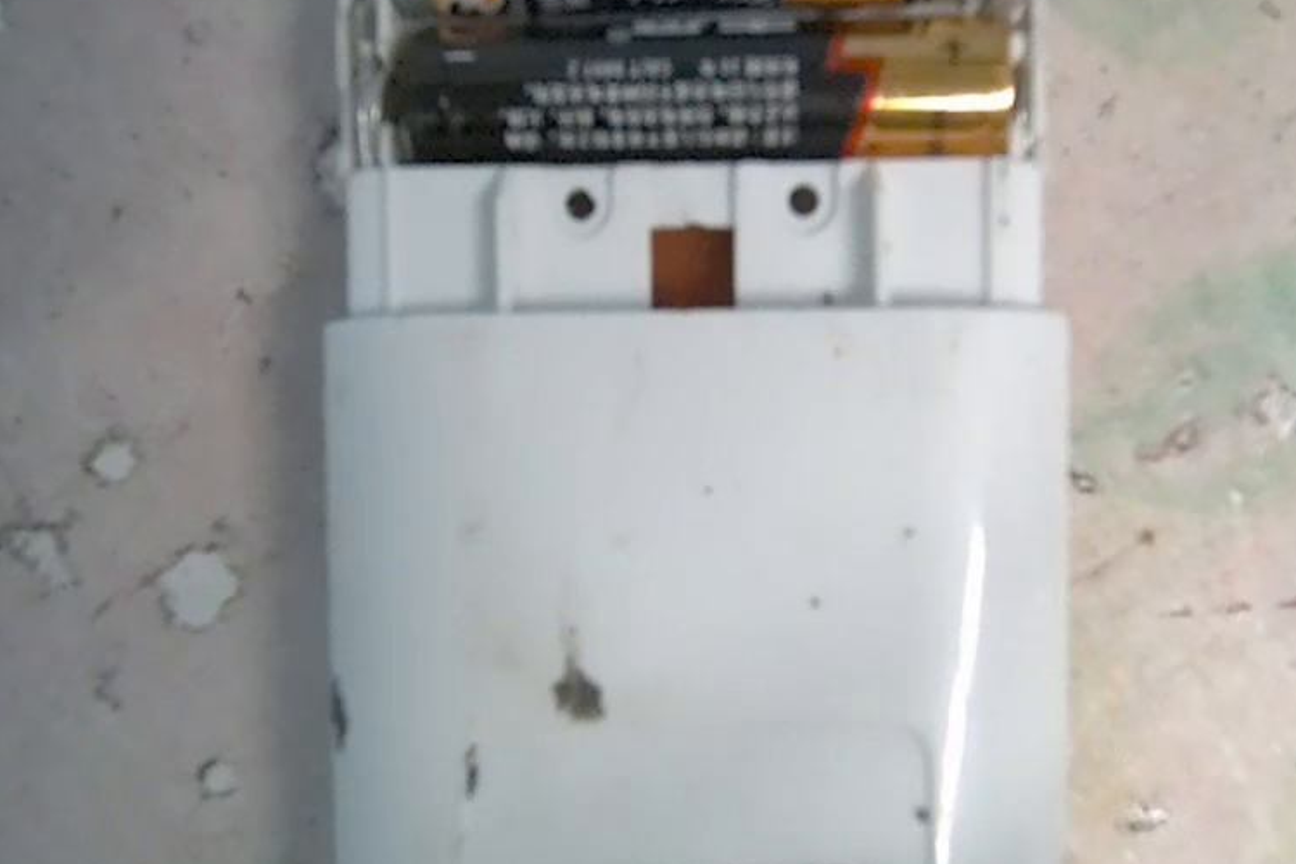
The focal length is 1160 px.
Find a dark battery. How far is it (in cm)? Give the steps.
Position in the image: (908, 90)
Edges: (384, 98), (1016, 88)
Span in pixels = √((1016 - 384)² + (98 - 88)²) = 632 px
Physical span ≈ 4.6 cm
Depth = focal length × physical span / span in pixels = 1160 × 4.6 / 632 = 8.4 cm
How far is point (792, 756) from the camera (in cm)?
8.1
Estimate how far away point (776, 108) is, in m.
0.09
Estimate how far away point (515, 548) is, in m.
0.08
